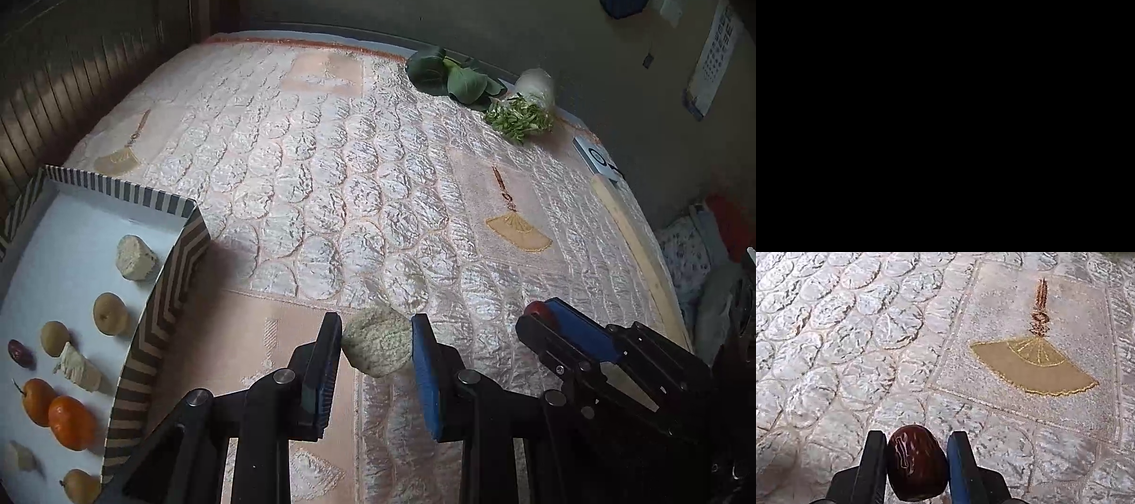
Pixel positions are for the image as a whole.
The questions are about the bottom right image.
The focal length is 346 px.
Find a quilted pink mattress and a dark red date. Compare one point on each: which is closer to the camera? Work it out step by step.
Quilted pink mattress: at (851, 304), depth ~ 24.5 cm
Dark red date: at (915, 462), depth ~ 10.7 cm
Compare the depths: 10.7 < 24.5
Closer: dark red date
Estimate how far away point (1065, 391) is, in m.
0.17
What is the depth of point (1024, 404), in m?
0.17
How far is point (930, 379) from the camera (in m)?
0.19
